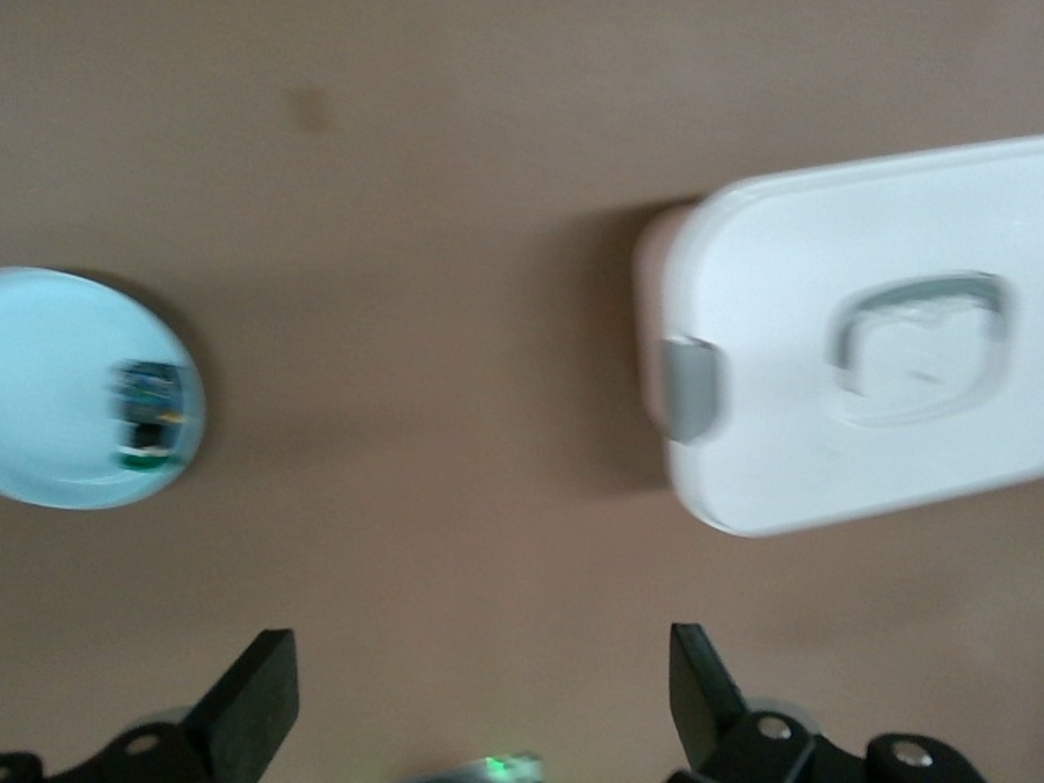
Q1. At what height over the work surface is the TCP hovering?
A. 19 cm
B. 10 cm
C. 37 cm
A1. C

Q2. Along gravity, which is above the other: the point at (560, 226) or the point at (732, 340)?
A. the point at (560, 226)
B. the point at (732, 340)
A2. B

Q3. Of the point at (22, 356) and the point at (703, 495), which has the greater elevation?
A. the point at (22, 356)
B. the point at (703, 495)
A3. B

